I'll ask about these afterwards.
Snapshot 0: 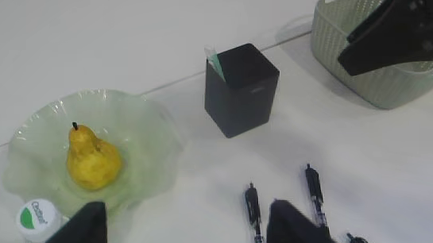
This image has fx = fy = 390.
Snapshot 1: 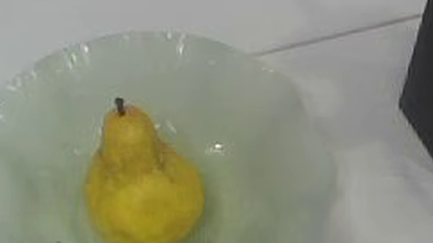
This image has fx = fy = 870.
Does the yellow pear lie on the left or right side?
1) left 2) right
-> 1
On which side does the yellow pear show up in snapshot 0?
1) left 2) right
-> 1
